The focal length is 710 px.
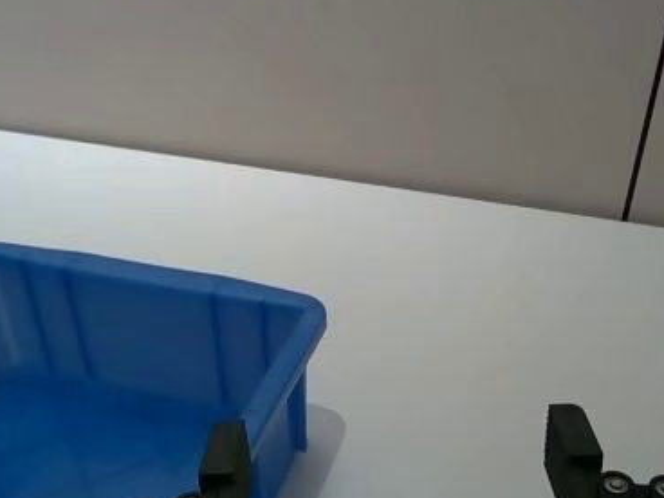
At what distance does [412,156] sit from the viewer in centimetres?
54.6

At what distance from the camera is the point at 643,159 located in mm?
488

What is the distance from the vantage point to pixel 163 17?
550mm

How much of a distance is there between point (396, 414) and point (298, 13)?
1.004 ft

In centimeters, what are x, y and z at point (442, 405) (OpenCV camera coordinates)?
(5.7, 7.9, 35.8)

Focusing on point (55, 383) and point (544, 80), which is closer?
point (55, 383)

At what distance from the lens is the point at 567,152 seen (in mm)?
504

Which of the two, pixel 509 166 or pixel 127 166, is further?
pixel 127 166

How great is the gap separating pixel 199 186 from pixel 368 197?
13.1 centimetres

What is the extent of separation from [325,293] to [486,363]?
11.0 centimetres

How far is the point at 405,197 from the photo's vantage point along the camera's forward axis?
1.757ft

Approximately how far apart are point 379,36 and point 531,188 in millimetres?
158

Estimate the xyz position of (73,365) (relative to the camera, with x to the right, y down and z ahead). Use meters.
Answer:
(-0.129, 0.059, 0.365)

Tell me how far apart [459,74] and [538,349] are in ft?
0.70

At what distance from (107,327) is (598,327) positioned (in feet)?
0.89

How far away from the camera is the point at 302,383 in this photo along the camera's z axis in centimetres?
30.7

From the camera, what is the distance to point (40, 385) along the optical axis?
1.195 feet

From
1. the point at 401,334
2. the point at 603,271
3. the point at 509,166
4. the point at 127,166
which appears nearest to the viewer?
the point at 401,334

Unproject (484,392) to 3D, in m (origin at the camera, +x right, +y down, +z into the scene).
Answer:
(0.080, 0.075, 0.365)

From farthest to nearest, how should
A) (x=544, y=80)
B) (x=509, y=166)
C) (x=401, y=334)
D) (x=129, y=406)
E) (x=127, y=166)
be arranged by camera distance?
(x=127, y=166)
(x=509, y=166)
(x=544, y=80)
(x=401, y=334)
(x=129, y=406)

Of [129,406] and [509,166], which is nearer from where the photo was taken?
[129,406]

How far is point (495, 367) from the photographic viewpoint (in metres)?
0.38

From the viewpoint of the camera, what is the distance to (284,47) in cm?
53.3
